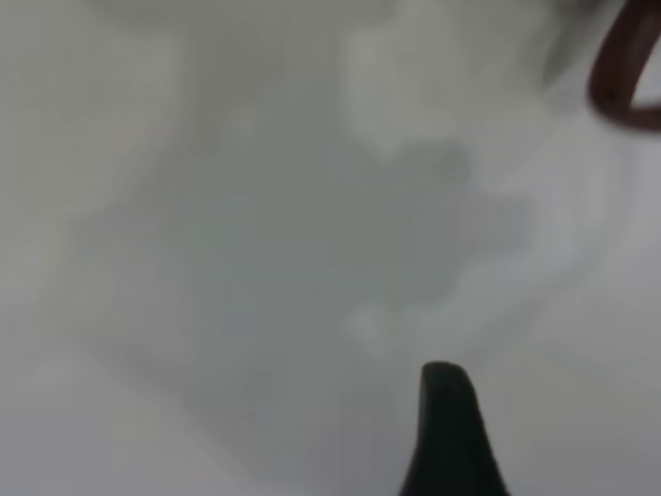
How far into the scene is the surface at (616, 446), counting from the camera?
30 centimeters.

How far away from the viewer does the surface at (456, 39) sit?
24 centimeters.

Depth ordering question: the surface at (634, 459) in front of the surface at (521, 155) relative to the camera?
No.

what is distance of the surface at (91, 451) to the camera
27 centimeters.

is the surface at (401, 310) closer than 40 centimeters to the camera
Yes.

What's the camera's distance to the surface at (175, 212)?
24 centimeters.

